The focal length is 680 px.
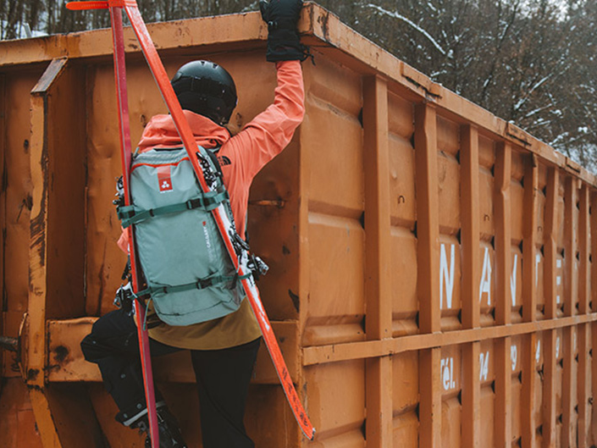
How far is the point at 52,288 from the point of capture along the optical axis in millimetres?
2765

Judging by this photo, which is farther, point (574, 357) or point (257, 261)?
point (574, 357)

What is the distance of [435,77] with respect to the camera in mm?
16461

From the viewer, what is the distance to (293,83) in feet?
8.44

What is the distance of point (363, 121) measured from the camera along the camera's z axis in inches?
125

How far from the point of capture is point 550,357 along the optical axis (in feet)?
17.7

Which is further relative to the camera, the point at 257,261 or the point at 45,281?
the point at 45,281

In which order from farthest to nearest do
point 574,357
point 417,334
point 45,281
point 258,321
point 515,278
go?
point 574,357
point 515,278
point 417,334
point 45,281
point 258,321

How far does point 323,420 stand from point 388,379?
1.63 ft

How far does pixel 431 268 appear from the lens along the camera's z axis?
3.54 metres

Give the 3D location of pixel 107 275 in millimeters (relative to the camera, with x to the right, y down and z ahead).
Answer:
(-812, 220, 2899)

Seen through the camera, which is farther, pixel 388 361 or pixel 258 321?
pixel 388 361

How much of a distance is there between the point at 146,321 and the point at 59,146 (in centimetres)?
91

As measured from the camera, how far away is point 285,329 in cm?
258

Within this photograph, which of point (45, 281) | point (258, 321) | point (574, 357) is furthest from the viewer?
point (574, 357)

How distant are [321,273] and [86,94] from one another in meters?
1.29

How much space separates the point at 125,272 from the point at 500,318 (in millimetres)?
2796

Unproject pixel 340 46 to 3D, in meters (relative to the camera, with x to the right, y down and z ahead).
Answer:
(0.17, -0.73, 2.77)

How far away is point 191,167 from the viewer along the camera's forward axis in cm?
216

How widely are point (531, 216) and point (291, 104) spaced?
10.0 feet

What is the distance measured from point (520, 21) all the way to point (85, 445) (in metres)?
17.3

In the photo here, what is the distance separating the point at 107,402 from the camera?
2.83 m

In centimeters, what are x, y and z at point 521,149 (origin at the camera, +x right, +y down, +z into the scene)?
(161, -54, 485)
